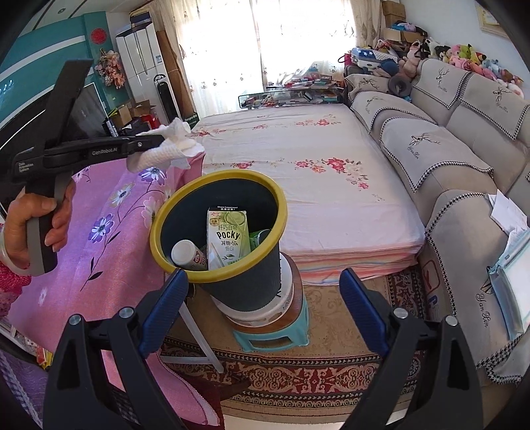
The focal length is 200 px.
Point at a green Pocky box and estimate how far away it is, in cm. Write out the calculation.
Location: (229, 238)
Edge pixels: (206, 239), (249, 237)
Span in pixels = √((249 - 206)² + (239 - 237)²) = 43 px
True span ≈ 7.7 cm
Depth = focal length · true span / span in pixels = 200 · 7.7 / 43 = 35.8 cm
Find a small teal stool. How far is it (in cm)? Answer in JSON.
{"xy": [275, 337], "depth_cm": 50.5}
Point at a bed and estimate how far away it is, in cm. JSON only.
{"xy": [315, 165], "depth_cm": 116.4}
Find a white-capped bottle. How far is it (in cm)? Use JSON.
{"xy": [185, 253], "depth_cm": 30.8}
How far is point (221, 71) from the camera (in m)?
2.175
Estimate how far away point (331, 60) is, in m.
1.916
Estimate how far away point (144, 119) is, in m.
1.873
